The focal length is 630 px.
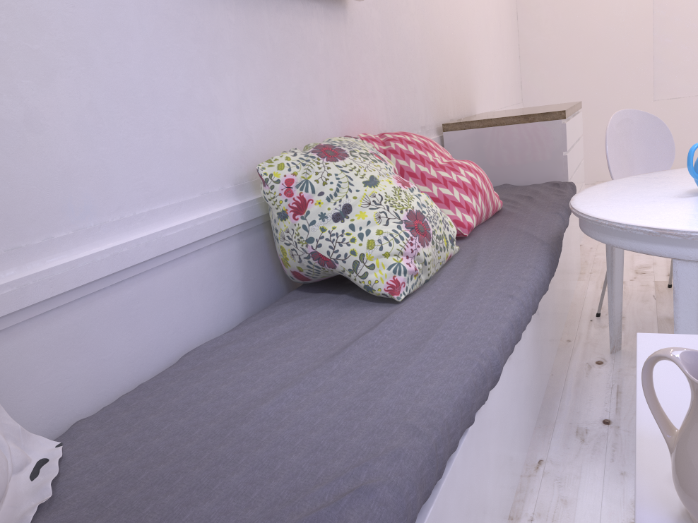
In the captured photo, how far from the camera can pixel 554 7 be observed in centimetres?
582

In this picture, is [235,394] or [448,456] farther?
[235,394]

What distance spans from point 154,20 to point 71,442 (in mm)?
977

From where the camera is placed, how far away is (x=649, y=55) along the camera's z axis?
221 inches

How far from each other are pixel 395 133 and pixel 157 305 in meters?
1.28

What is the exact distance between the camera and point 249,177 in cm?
184

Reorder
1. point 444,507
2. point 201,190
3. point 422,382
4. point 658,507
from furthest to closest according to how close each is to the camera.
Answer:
point 201,190 > point 422,382 > point 444,507 > point 658,507

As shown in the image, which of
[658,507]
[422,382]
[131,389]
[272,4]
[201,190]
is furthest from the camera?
[272,4]

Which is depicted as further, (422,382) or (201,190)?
(201,190)

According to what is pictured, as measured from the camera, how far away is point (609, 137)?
100 inches

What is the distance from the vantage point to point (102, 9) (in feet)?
4.43

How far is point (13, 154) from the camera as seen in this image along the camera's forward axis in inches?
45.2

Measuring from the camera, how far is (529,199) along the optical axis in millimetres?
2882

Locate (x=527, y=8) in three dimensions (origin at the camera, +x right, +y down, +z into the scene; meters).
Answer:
(1.68, -2.38, 5.91)

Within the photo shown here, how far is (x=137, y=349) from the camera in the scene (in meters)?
1.43

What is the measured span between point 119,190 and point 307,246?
53 centimetres

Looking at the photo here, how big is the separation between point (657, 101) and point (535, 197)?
3.56 meters

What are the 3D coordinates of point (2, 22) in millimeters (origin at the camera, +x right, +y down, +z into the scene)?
(-629, -435, 1134)

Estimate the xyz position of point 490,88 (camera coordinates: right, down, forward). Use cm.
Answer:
(110, -134, 486)

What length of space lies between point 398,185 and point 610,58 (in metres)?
4.80

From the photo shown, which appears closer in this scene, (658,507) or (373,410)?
(658,507)

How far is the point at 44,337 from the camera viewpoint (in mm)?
1203

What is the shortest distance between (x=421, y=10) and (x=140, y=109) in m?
2.30
